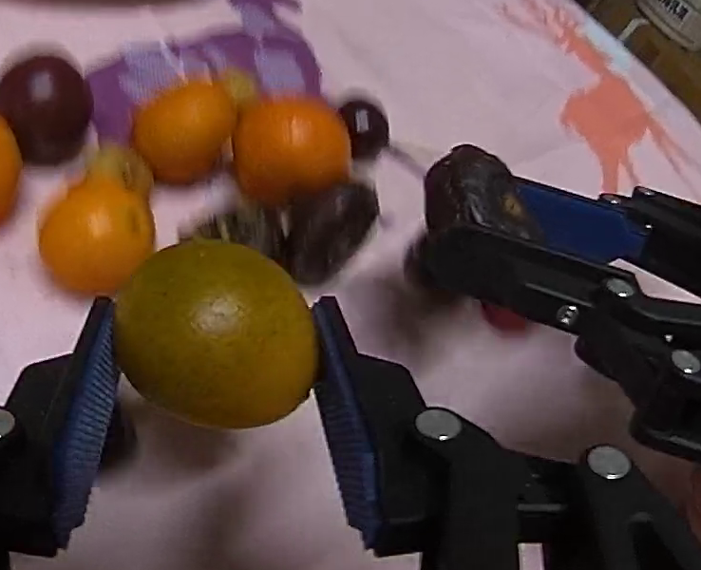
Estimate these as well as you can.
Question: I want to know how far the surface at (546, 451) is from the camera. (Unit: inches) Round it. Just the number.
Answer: 8

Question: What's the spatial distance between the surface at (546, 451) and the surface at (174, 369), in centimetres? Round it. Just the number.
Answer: 17

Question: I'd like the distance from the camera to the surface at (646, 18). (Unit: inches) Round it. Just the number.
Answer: 46

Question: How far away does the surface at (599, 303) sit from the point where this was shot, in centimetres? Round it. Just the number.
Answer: 12

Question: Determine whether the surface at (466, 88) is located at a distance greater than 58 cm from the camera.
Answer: no

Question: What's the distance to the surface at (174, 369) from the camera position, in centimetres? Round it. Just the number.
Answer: 10

